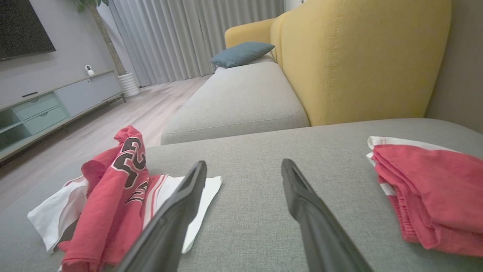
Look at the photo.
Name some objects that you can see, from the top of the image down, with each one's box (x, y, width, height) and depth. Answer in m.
gray curtain: [110, 0, 173, 86]; 3.396 m
green potted plant: [72, 0, 68, 97]; 3.133 m
yellow gray sofa: [162, 0, 289, 144]; 0.469 m
blue pillow: [211, 42, 64, 26]; 1.580 m
white ribbed plant pot: [118, 73, 22, 25]; 3.120 m
red jersey: [58, 126, 101, 146]; 0.238 m

